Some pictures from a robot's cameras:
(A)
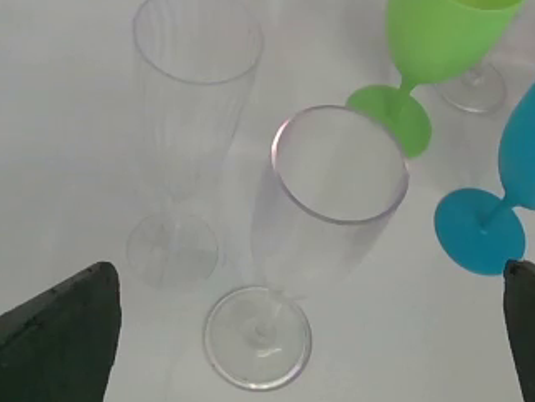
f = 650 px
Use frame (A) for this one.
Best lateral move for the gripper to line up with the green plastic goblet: right.
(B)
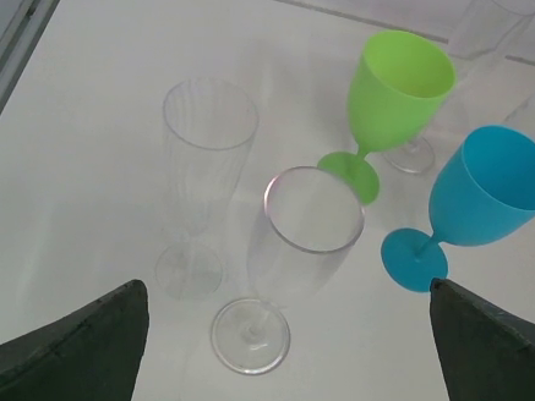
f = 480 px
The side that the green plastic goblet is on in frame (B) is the right.
